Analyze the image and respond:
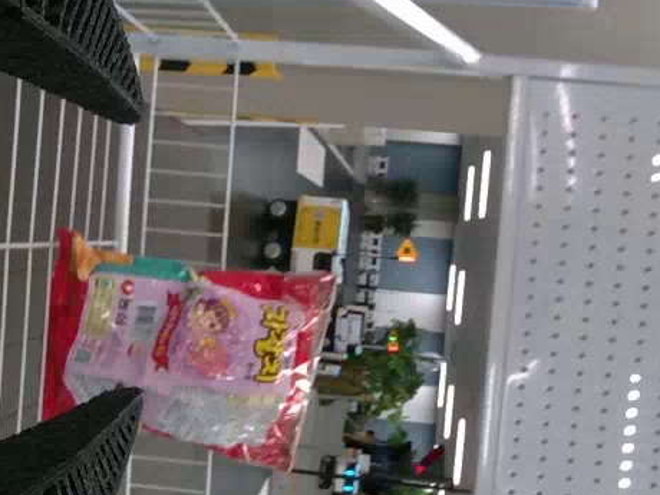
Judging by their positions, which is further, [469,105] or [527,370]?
[469,105]

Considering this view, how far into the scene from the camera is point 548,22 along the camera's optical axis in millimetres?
1447

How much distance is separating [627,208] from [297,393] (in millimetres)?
329

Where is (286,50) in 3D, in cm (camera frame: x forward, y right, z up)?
(50.3, -3.8, 17.4)

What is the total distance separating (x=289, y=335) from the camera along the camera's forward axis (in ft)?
1.555

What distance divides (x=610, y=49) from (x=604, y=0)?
0.128 meters

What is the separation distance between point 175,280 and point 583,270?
345 millimetres

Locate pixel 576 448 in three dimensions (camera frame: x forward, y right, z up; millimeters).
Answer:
(486, 219, -180)

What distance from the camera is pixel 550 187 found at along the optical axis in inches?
19.00

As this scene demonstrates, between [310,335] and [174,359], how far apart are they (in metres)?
0.116

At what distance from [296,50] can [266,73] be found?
1132 mm

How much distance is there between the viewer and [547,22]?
1447 mm

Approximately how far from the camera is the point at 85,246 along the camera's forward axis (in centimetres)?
43.1

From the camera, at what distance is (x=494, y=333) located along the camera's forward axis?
0.490m

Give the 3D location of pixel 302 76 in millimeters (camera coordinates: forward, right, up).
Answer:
(1652, -80, 497)

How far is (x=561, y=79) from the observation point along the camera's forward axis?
1.575 feet

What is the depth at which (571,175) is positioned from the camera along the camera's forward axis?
481mm

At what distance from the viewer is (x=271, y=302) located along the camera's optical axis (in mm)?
481

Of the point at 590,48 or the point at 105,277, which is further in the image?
the point at 590,48

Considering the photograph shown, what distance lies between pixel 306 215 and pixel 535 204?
175.23 inches

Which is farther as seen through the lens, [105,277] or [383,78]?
[383,78]
